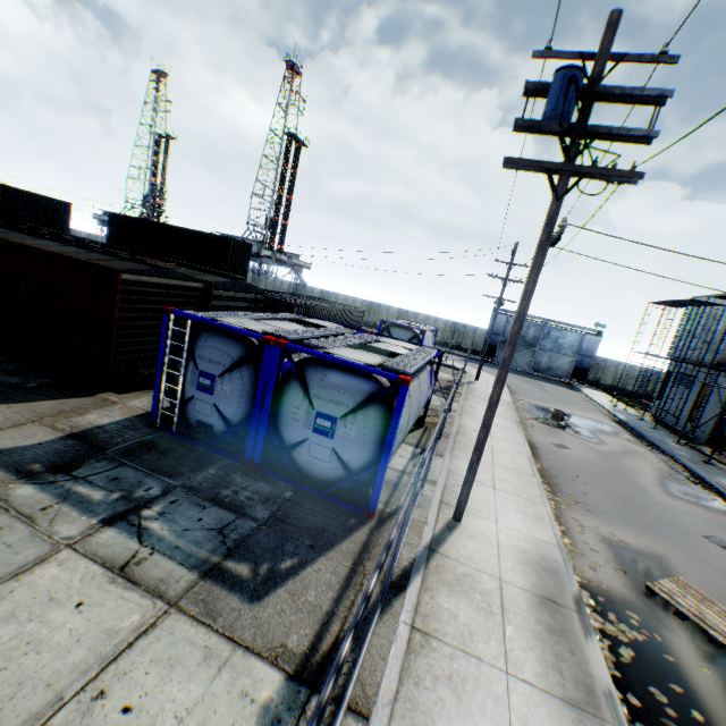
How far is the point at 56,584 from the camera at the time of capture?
4598 mm

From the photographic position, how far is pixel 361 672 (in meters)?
4.41

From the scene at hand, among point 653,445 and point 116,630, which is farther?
point 653,445

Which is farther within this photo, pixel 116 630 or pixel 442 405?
pixel 442 405

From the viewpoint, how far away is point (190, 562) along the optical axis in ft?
17.7

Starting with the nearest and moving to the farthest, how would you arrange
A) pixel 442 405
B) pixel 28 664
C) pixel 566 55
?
pixel 28 664
pixel 566 55
pixel 442 405

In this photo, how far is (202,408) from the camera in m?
8.53

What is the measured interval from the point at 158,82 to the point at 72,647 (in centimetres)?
9265

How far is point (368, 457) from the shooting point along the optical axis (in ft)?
24.6

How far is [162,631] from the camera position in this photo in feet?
14.3

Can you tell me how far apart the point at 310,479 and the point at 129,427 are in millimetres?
4655

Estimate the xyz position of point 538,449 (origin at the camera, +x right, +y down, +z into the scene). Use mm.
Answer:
(7238, 3584, 14992)

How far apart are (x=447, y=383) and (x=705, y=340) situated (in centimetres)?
1976

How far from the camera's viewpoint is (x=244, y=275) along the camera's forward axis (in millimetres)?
29188

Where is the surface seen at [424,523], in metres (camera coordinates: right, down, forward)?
(1.32, 3.42, 7.73)

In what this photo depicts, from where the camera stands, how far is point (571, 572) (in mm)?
7258

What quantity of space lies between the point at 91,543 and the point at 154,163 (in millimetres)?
90770

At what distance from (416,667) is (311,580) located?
6.05 ft

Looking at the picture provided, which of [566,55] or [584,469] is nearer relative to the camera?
[566,55]

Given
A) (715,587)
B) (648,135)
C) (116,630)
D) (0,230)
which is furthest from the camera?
(0,230)

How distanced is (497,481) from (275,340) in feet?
24.8

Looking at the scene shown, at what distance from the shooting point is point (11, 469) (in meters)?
6.45

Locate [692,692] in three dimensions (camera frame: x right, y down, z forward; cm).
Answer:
(494, 494, 544)
